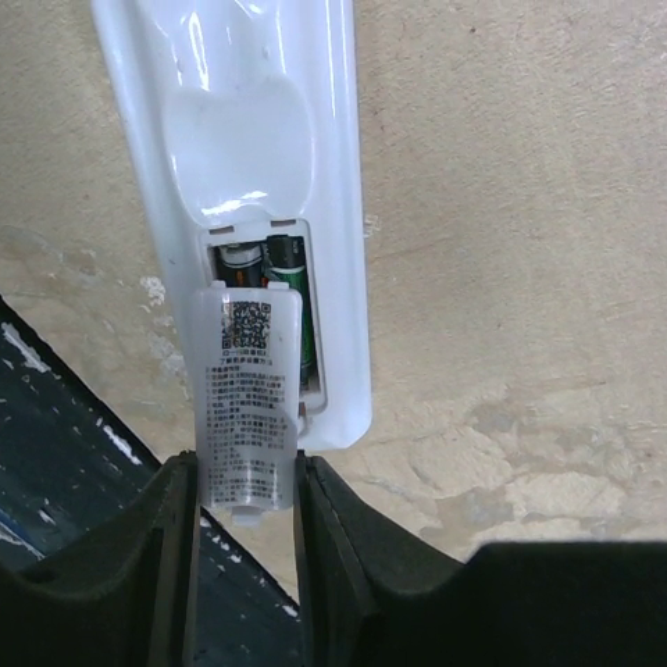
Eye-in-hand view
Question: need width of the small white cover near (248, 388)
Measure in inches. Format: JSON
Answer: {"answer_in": 0.9}

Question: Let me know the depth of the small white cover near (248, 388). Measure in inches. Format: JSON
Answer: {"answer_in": 5.3}

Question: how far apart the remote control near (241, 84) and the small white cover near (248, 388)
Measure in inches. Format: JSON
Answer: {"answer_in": 2.5}

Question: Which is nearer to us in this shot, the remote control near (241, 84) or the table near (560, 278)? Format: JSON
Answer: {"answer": "remote control"}

